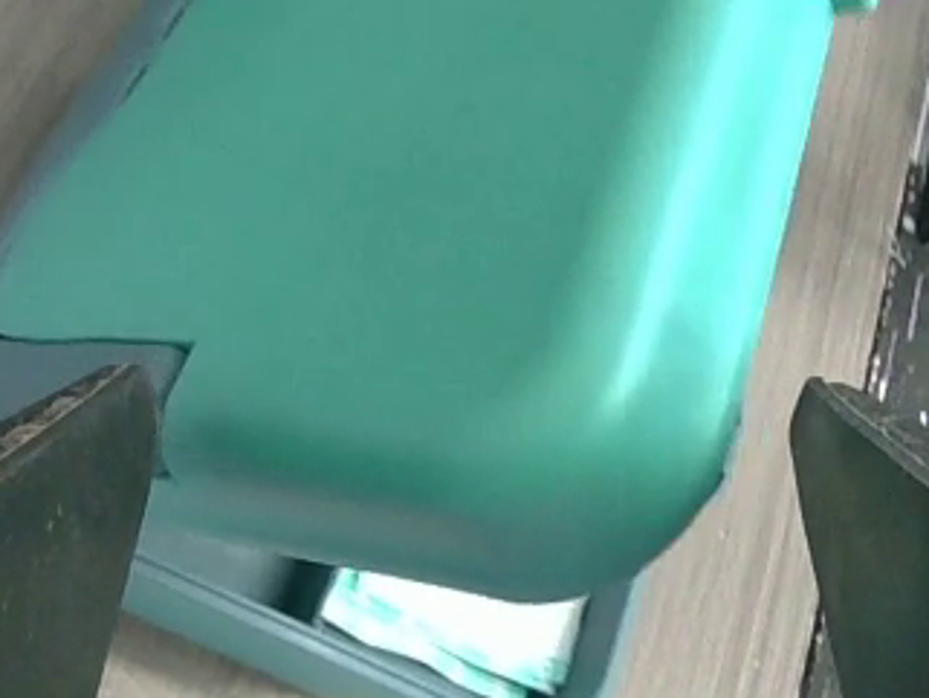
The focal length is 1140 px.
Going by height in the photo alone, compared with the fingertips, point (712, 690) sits lower.
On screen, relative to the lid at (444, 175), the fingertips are lower.
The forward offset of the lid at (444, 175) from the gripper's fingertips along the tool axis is 3.5 cm.
